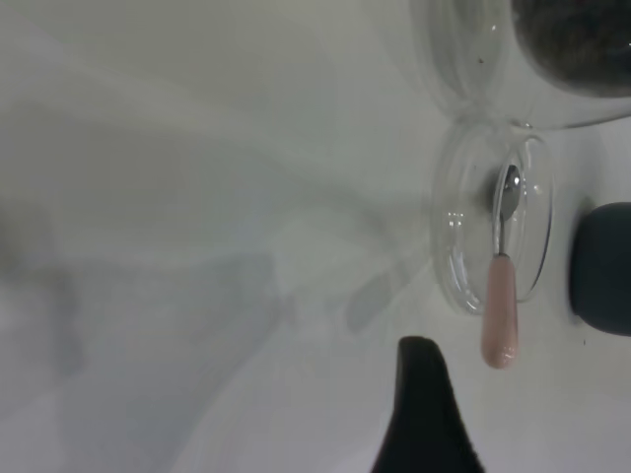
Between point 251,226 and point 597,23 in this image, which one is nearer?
point 251,226

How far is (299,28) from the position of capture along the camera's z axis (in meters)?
0.18

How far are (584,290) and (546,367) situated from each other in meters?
0.06

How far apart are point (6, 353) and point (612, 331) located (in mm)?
407

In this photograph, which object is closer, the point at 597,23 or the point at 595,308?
the point at 597,23

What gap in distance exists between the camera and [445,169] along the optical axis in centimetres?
26.5

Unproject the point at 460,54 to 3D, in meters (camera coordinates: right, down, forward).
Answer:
(0.060, -0.082, 0.265)

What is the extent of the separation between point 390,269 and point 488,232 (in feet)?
0.30

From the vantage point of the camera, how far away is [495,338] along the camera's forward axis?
0.20 meters

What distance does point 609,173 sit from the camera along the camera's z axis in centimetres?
49.5

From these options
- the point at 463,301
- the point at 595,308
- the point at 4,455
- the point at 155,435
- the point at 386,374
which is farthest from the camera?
the point at 595,308

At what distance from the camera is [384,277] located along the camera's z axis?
0.23 m

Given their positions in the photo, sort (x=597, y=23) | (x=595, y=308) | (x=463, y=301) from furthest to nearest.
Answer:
(x=595, y=308) → (x=463, y=301) → (x=597, y=23)

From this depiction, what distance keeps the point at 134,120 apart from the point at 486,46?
0.650ft

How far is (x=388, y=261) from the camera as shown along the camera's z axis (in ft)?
0.77

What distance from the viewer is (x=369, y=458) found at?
0.777 feet

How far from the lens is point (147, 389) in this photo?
0.491ft

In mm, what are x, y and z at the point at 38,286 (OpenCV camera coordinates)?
(-58, 9, 125)

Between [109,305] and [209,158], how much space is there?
0.150 feet

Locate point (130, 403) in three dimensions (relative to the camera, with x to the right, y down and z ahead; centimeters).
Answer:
(-4.6, 3.8, 14.6)

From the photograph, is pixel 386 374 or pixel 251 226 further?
pixel 386 374

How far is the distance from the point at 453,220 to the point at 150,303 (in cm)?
16.5

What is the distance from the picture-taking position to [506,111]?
1.025ft
